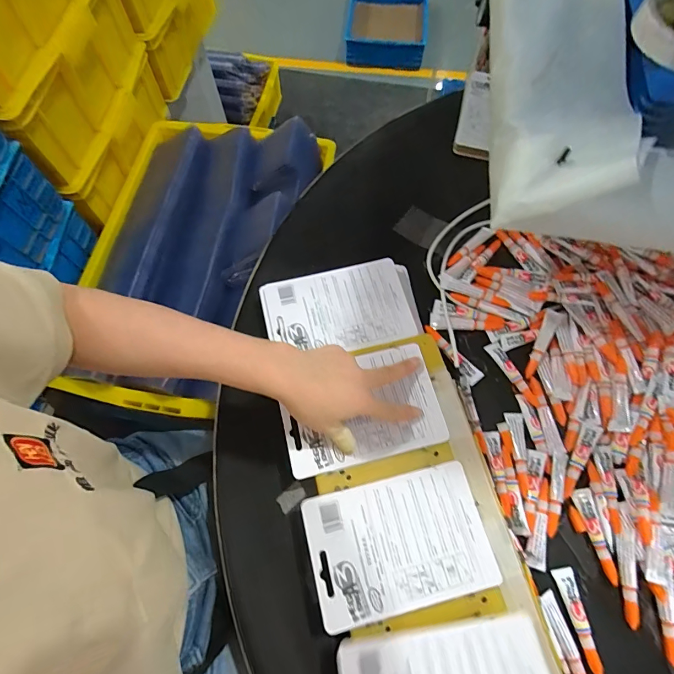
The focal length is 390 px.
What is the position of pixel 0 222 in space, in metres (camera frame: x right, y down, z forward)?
(-0.433, -0.147, 0.507)

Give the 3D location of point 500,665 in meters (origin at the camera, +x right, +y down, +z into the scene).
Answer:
(0.132, 0.264, 0.317)

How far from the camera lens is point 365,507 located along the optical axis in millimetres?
382

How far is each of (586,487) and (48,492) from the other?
0.470 metres

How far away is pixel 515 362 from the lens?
47.3 cm

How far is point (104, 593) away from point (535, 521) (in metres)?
0.385

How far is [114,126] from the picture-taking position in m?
0.663

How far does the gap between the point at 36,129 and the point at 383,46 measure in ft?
4.916

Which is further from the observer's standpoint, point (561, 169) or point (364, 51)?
point (364, 51)

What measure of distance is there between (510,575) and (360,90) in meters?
1.766

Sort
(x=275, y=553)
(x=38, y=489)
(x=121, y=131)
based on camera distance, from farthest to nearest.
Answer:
(x=121, y=131) > (x=275, y=553) > (x=38, y=489)

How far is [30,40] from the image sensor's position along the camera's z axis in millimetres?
509

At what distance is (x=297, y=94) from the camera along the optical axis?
165.3 cm

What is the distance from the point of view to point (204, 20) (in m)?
0.877

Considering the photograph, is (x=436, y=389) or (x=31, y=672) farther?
(x=436, y=389)

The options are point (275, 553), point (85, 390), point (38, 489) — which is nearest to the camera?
point (38, 489)

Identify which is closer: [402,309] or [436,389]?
[436,389]

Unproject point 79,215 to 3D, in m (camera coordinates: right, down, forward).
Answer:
(-0.422, -0.199, 0.646)

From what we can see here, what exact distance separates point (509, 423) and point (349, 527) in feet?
0.697

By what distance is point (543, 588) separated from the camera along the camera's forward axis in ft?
1.281

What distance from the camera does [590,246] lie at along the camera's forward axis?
520 millimetres

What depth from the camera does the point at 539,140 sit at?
36.6cm

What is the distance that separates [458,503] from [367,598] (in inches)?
4.77
